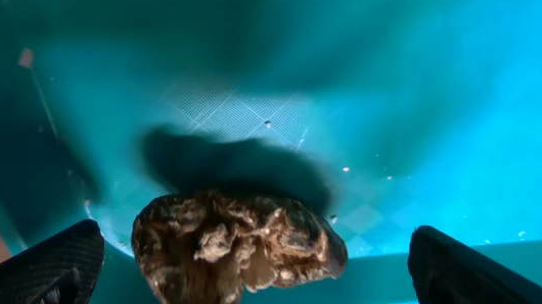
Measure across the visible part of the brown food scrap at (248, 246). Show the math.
Real span ≈ 5.9 cm
Opposite edges: (132, 246), (345, 246)
Apparent span = 345 - 132 = 213 px
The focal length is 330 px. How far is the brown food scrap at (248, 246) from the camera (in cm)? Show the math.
Depth = focal length * real span / apparent span = 330 * 5.9 / 213 = 9.1 cm
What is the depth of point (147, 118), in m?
0.09
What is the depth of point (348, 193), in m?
0.11
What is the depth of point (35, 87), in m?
0.08
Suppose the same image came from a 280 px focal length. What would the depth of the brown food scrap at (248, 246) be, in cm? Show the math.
Depth = focal length * real span / apparent span = 280 * 5.9 / 213 = 7.8 cm
